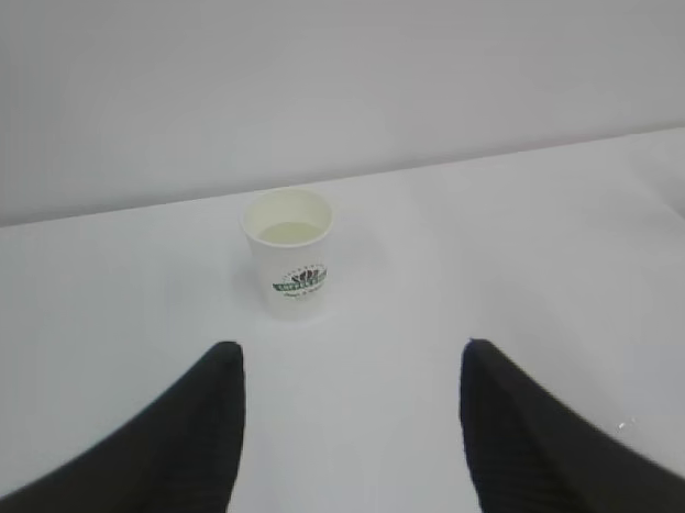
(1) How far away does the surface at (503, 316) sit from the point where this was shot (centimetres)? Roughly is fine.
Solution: Its depth is about 53 centimetres.
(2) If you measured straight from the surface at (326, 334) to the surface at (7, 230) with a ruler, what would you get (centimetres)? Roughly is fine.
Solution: Around 41 centimetres.
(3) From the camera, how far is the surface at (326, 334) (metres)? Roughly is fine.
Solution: Roughly 0.52 metres from the viewpoint.
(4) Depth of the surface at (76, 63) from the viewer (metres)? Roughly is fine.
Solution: The surface at (76, 63) sits about 0.55 metres away.
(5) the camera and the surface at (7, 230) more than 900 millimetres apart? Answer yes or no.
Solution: No
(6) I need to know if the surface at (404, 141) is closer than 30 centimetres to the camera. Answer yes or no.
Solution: No
